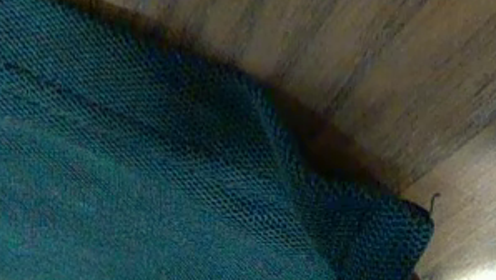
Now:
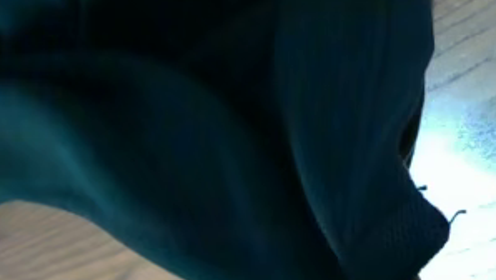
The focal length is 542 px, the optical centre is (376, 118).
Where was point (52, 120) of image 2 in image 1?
out of view
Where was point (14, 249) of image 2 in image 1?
out of view
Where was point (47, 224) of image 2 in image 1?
out of view
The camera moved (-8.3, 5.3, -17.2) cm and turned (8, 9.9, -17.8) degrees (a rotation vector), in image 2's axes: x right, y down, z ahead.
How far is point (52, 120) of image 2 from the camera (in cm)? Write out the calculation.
Same point in image 1: out of view, so can't triangulate
Depth by eye ≈ 28.7 cm
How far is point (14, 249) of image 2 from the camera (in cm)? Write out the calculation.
Same point in image 1: out of view, so can't triangulate
Depth by eye ≈ 37.8 cm
